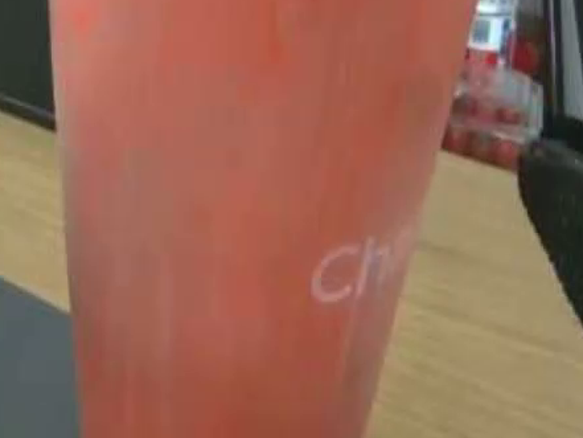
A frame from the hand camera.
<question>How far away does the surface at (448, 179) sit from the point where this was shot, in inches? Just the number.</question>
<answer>18</answer>
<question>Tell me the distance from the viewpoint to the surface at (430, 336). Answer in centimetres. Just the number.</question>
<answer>34</answer>
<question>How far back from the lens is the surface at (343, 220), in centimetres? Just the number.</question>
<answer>11</answer>
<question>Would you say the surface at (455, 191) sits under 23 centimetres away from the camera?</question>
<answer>nope</answer>
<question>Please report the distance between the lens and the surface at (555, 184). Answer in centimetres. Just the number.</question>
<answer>12</answer>
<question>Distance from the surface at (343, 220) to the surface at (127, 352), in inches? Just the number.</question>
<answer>2</answer>
